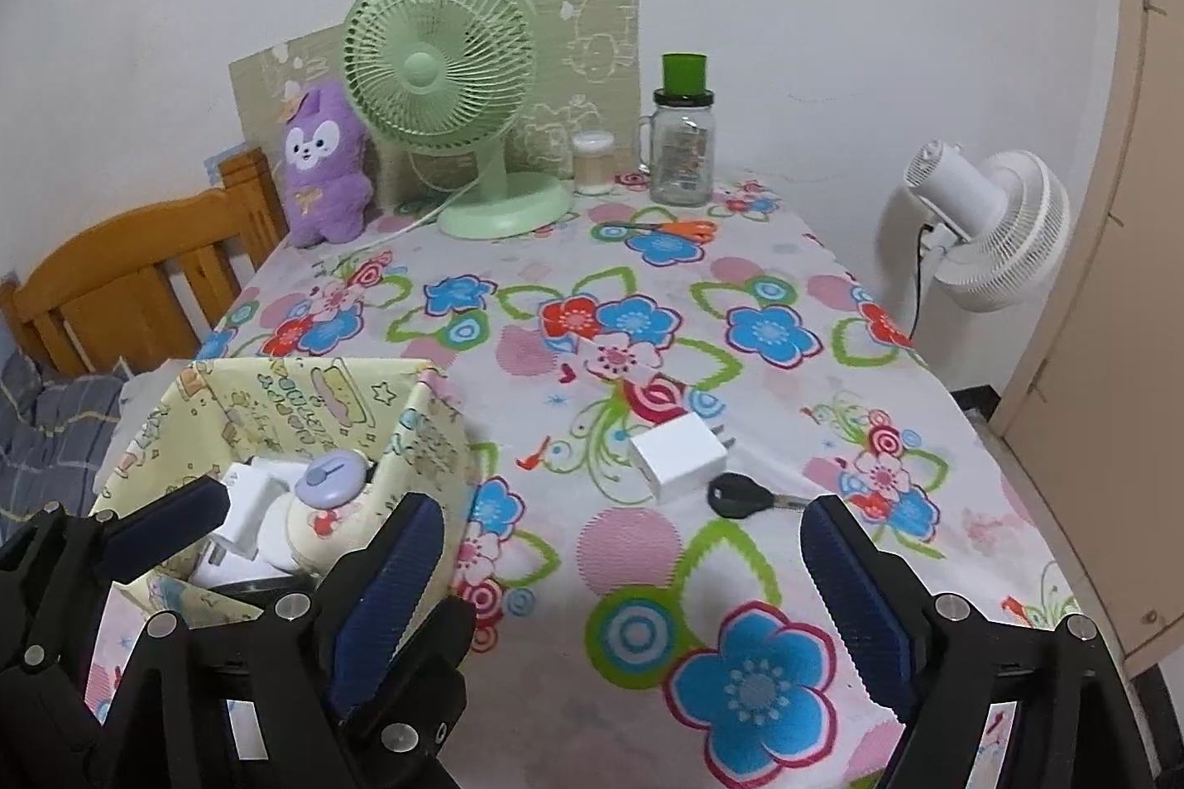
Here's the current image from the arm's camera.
[INFO] the white charger cube @ (679, 457) aperture needed (m): 0.05
[INFO] range to the flowered bench @ (756, 700) (m): 0.20
[INFO] the black key @ (740, 497) z-depth (m): 0.28
